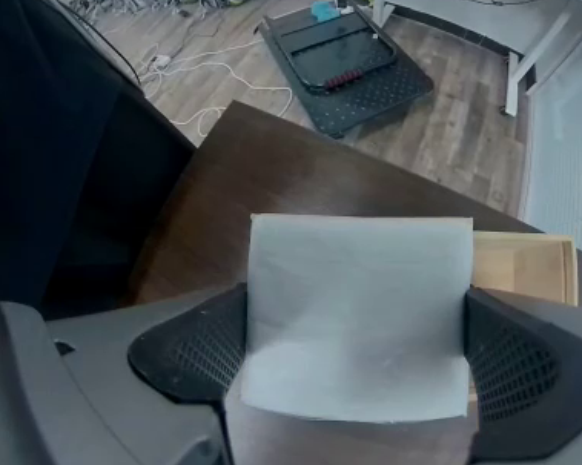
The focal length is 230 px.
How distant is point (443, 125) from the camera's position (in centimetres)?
86.9

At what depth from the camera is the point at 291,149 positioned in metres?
0.243

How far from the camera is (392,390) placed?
77mm

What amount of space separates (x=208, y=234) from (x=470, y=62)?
63.49 inches

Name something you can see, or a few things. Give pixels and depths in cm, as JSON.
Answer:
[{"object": "holder", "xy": [527, 264], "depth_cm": 14.8}]

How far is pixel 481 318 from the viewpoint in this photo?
60 millimetres

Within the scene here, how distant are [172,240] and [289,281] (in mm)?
218

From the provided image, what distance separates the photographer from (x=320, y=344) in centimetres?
8.4

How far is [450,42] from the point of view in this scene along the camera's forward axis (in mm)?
896

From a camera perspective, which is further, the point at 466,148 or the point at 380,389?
the point at 466,148

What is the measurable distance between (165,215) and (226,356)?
230 mm

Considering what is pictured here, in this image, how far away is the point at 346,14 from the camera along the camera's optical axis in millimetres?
877

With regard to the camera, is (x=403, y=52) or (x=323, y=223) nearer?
(x=323, y=223)

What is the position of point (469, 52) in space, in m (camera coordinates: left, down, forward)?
(-1.054, -1.078, 0.862)

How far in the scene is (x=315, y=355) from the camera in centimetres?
8.4

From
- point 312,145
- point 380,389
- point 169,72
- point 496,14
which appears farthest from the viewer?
point 169,72

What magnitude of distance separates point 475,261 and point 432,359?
0.541ft

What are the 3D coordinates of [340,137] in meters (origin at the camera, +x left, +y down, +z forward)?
(-0.214, -0.432, 0.983)
